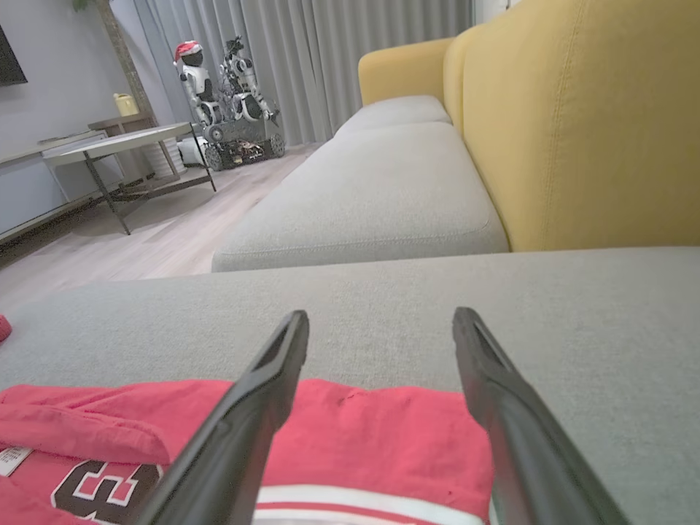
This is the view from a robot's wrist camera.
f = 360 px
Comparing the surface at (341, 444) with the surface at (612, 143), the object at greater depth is the surface at (612, 143).
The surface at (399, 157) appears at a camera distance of 1.0m.
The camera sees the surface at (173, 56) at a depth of 3.5m.
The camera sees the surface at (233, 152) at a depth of 3.3m.
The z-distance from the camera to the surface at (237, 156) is 3.3m.
